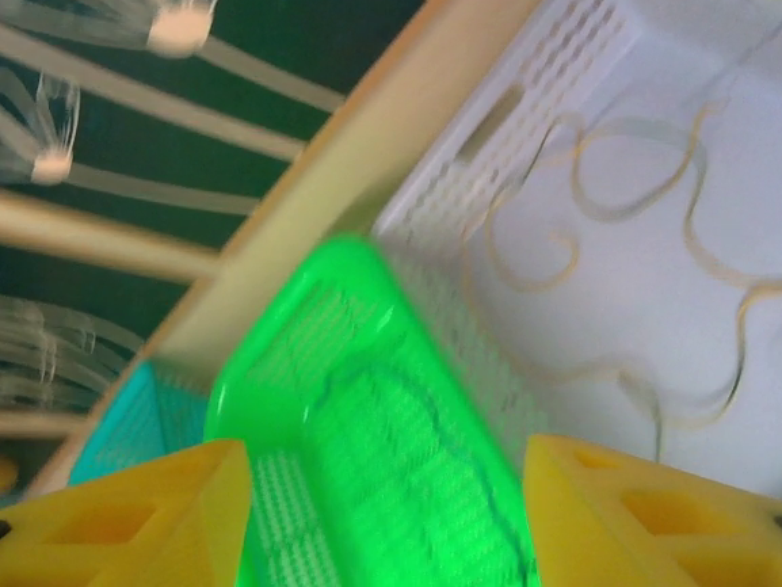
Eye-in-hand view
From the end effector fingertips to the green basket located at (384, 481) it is 392 millimetres.
